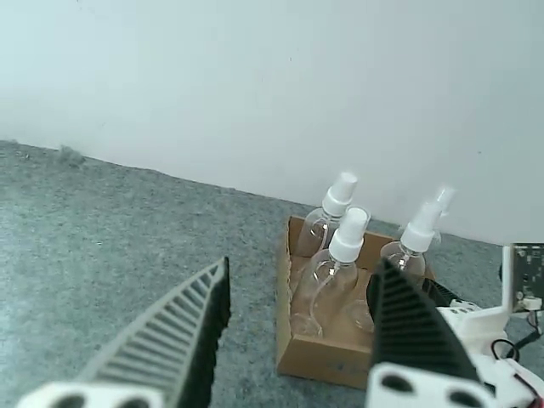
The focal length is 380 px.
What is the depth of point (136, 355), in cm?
8.4
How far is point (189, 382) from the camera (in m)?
0.080
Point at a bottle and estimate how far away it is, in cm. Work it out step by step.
Position in the image: (331, 274)
Edges: (310, 260), (353, 287)
Span in the image = sqrt((353 - 310)^2 + (287 - 260)^2) = 51 px
Real span ≈ 4.1 cm
Depth = focal length * real span / span in the image = 380 * 4.1 / 51 = 30.5 cm
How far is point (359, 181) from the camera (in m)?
0.526
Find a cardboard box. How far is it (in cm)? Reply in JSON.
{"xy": [338, 359], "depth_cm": 30.3}
